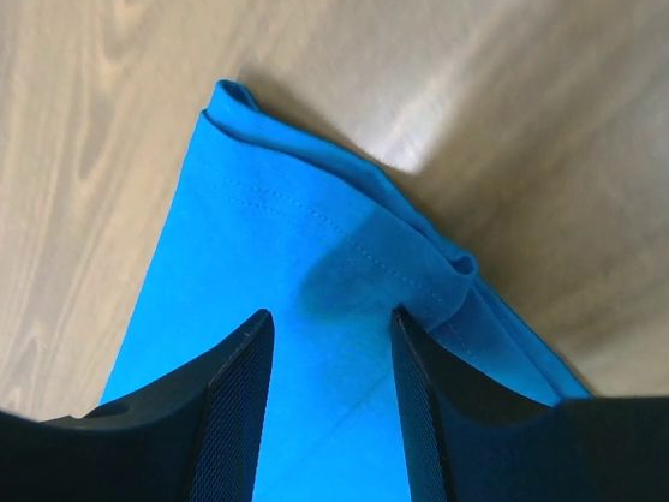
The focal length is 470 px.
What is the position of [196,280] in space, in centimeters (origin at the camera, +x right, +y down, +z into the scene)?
(-5.2, 1.1, 18.1)

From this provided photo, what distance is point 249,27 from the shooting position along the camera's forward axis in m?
0.13

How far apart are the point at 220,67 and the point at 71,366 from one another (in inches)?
8.77

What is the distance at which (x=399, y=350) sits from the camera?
130 mm

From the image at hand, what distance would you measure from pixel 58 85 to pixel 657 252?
205 millimetres

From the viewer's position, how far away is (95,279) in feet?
0.75

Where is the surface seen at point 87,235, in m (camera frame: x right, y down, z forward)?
(-0.111, -0.007, 0.215)

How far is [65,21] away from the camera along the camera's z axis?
16.5 cm

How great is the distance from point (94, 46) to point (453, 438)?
0.559 feet

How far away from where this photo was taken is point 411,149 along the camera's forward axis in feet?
0.41

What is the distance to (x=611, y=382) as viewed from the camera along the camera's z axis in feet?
0.41

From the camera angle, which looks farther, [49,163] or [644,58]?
[49,163]

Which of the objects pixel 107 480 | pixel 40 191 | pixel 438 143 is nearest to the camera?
pixel 107 480

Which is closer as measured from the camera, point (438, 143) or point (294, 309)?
point (438, 143)

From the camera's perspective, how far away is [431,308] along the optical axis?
137mm

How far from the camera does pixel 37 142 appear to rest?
0.20 meters

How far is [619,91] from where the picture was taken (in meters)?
0.10

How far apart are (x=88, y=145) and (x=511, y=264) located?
164 millimetres

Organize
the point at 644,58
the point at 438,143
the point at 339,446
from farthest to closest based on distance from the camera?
the point at 339,446, the point at 438,143, the point at 644,58

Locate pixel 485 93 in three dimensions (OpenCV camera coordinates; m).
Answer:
(0.036, -0.037, 0.111)

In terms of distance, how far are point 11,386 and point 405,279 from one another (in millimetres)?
340

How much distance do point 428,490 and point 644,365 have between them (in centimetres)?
7.4
